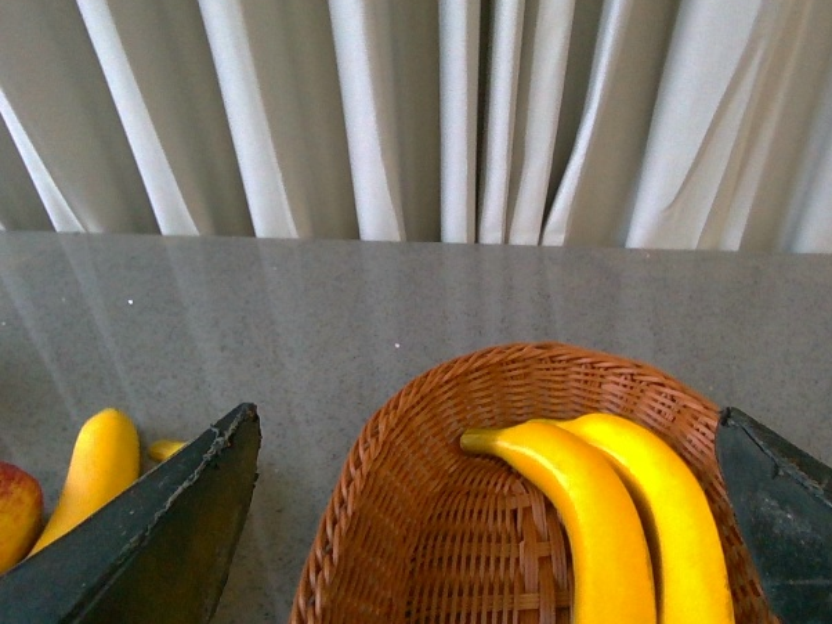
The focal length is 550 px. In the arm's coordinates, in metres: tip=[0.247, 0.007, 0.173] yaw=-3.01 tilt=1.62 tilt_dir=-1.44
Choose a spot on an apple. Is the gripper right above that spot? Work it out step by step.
Apple: pixel (14, 479)
Spot straight below the gripper: below the image
Gap right in the image ≈ -0.263 m
Gap up in the image ≈ 0.155 m
Image right, in the arm's axes = (cos(yaw), sin(yaw)) = (cos(-3.01), sin(-3.01)) = (-0.991, -0.131)
Image up, in the arm's axes = (-sin(yaw), cos(yaw)) = (0.131, -0.991)
Move = gap right × image right + gap up × image up = -0.263 × (-0.991, -0.131) + 0.155 × (0.131, -0.991) = (0.281, -0.119) m
Target = tip + move = (0.247, 0.007) + (0.281, -0.119) = (0.528, -0.112) m
Distance to move = √(0.281² + (-0.119)²) = 0.305 m
Lined up (within 0.02 m)? 0.305 ≥ 0.02, so no
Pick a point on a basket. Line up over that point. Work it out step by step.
Basket: pixel (434, 533)
Spot straight below the gripper: below the image
Gap right in the image ≈ -0.020 m
Gap up in the image ≈ 0.149 m
Image right, in the arm's axes = (cos(yaw), sin(yaw)) = (cos(-3.01), sin(-3.01)) = (-0.991, -0.131)
Image up, in the arm's axes = (-sin(yaw), cos(yaw)) = (0.131, -0.991)
Move = gap right × image right + gap up × image up = -0.020 × (-0.991, -0.131) + 0.149 × (0.131, -0.991) = (0.039, -0.145) m
Target = tip + move = (0.247, 0.007) + (0.039, -0.145) = (0.286, -0.138) m
Distance to move = √(0.039² + (-0.145)²) = 0.150 m
Already lined up (within 0.02 m)? 0.150 ≥ 0.02, so no
